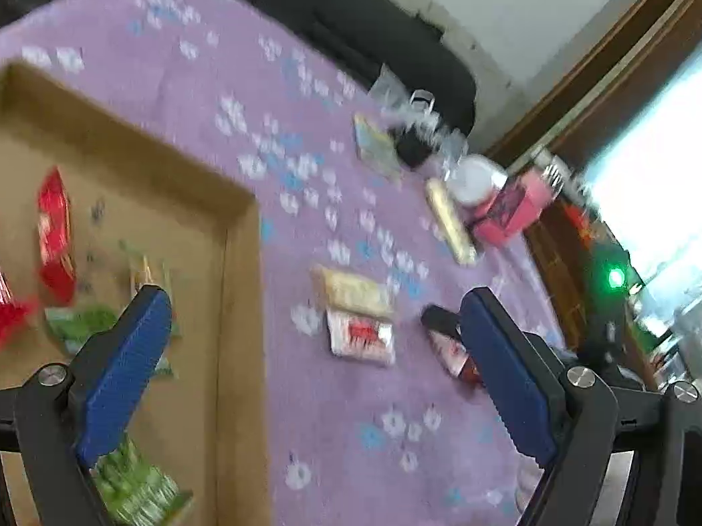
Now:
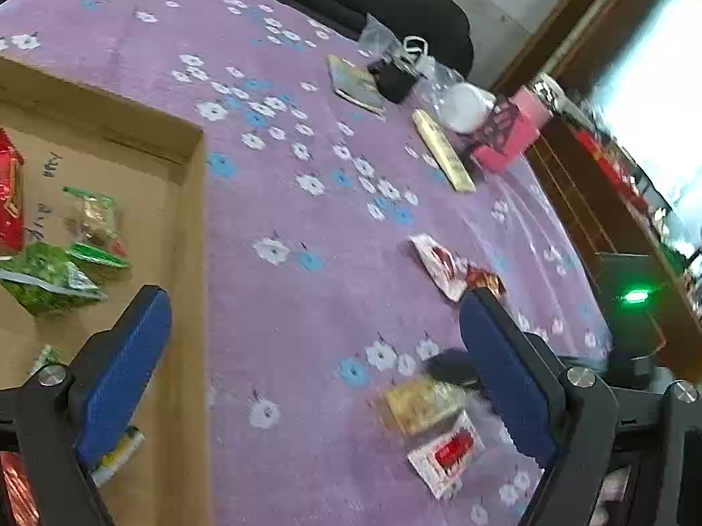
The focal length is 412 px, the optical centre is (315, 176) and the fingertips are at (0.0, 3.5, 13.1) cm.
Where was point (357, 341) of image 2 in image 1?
[374, 409]
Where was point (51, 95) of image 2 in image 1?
[101, 130]
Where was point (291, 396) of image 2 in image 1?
[320, 459]
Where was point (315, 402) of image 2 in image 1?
[338, 464]
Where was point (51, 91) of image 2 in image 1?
[102, 127]
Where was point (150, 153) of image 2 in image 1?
[196, 208]
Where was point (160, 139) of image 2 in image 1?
[211, 198]
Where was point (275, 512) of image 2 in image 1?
out of view
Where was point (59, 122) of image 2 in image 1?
[106, 160]
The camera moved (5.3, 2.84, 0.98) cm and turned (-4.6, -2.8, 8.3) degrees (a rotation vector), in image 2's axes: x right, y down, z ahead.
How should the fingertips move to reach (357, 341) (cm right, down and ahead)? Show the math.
Same point in image 1: (374, 409)
Lens distortion: too large to triangulate
Depth by eye ≈ 27.4 cm
Right of the camera ≈ 3.0 cm
Down from the camera ≈ 11.7 cm
Offset = (right, down, depth) − fingertips = (3.0, 11.7, 27.4) − (0.0, 3.5, 13.1) = (3.0, 8.2, 14.3) cm
Between the fingers? no
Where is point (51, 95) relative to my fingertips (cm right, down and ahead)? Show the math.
Same point in image 1: (101, 130)
Lens distortion: too large to triangulate
Depth by eye ≈ 24.1 cm
Right of the camera ≈ -18.5 cm
Down from the camera ≈ -5.7 cm
Offset = (right, down, depth) − fingertips = (-18.5, -5.7, 24.1) − (0.0, 3.5, 13.1) = (-18.5, -9.2, 11.0) cm
Between the fingers? no
